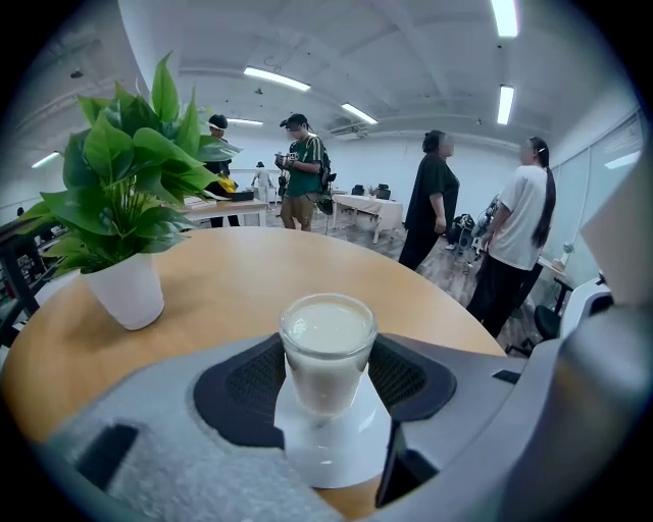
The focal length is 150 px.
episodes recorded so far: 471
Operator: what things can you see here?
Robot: there's a glass on a white saucer, a leafy plant in a white pot, a round wooden table, a gripper, and several people with other tables behind them.
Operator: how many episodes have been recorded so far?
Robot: 471 episodes
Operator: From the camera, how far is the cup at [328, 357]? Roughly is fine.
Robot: 7 cm, roughly.
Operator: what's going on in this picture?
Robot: a gripper is positioned around a glass of milky liquid on a round wooden table with a potted plant, while people stand around in a bright white room behind it.
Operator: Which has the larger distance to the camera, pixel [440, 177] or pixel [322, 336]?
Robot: It would be pixel [440, 177].
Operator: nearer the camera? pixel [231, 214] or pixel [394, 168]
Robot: That's pixel [231, 214].
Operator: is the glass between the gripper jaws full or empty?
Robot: it's nearly full of a milky white liquid.
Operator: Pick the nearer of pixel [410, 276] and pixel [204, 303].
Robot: The closer one is pixel [204, 303].
